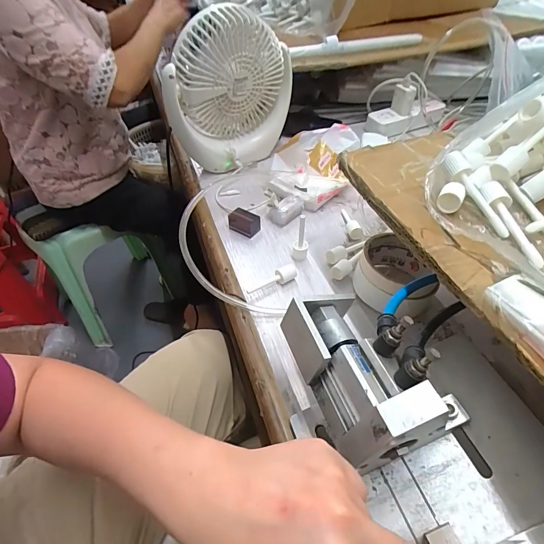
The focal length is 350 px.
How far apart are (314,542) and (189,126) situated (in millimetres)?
528

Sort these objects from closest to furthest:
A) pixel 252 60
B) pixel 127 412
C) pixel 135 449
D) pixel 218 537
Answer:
pixel 218 537, pixel 135 449, pixel 127 412, pixel 252 60

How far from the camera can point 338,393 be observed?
9.78 inches

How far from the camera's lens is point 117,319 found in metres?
1.497

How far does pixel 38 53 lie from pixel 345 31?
560 millimetres

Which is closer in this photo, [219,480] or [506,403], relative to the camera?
[219,480]

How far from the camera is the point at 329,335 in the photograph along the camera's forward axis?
0.276 meters

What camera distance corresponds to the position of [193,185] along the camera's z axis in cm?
55.8

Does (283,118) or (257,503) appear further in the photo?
(283,118)

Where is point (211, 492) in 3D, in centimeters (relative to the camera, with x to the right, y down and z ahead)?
(-3.1, 11.2, 17.6)

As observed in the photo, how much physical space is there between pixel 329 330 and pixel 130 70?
0.779 metres

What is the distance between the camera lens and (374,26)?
757 millimetres

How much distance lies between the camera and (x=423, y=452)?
24.8 cm

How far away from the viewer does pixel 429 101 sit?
684 millimetres

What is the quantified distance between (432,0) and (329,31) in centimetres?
37.5

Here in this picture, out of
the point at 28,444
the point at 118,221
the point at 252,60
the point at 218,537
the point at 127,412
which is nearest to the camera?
the point at 218,537

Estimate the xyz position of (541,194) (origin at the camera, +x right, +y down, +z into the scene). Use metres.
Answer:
(0.216, -0.062, 0.285)

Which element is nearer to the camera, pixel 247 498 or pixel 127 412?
pixel 247 498

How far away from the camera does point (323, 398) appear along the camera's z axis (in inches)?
10.07

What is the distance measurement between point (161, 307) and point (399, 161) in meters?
1.065

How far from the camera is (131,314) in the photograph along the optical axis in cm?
151.3

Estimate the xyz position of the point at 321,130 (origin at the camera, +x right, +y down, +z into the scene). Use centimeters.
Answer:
(7.5, -21.5, 54.1)

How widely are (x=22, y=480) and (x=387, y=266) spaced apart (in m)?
0.455
